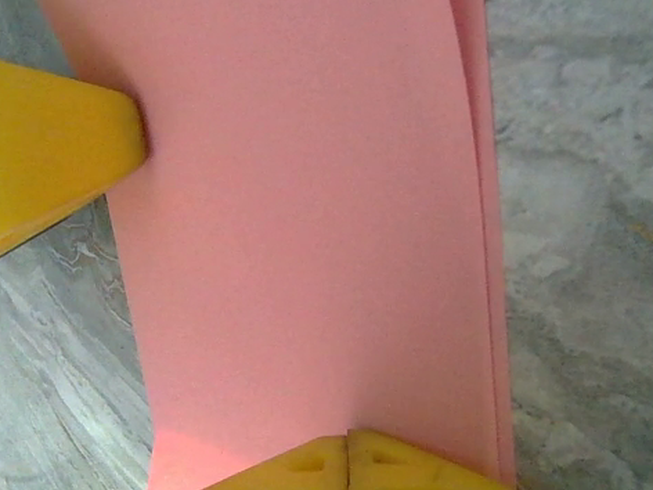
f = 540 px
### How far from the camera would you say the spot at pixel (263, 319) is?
About 10.2 centimetres.

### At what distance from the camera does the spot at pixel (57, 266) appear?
It's about 16.5 centimetres away.

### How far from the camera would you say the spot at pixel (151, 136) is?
11.3 centimetres from the camera.

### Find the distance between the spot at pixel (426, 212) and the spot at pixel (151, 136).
Estimated: 6.7 centimetres.

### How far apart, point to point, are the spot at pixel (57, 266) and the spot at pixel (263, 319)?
9.4 centimetres or so.

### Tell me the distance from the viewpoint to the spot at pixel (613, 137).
5.6 centimetres or so.

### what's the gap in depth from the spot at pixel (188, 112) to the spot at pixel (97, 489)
Depth difference is 8.7 centimetres.

